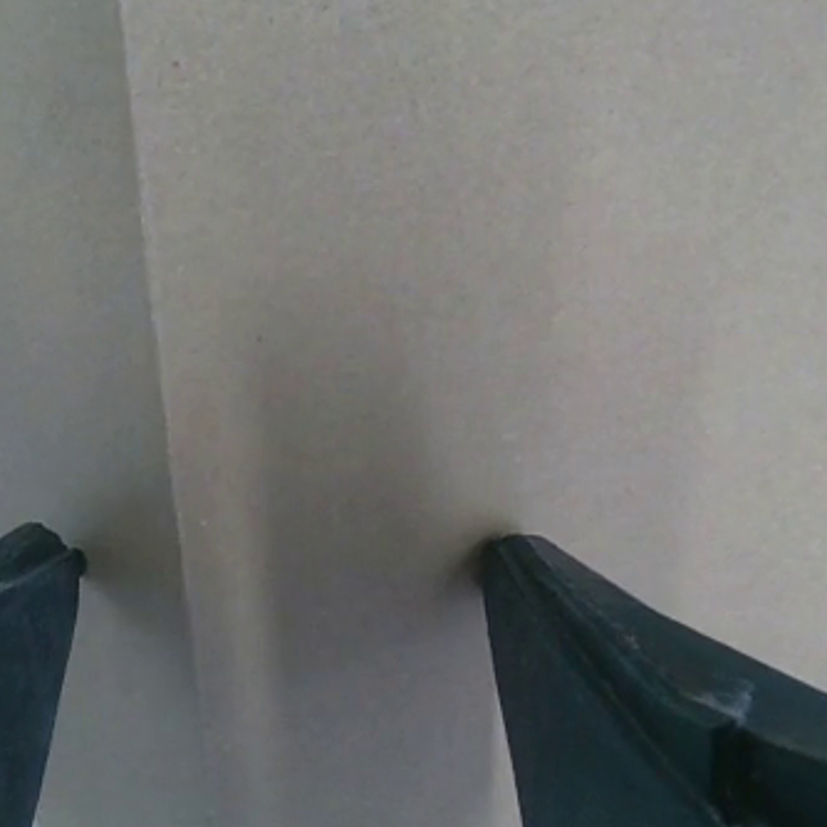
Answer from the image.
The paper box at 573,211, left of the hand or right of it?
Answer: right
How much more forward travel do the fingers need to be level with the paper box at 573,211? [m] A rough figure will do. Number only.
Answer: 0.02
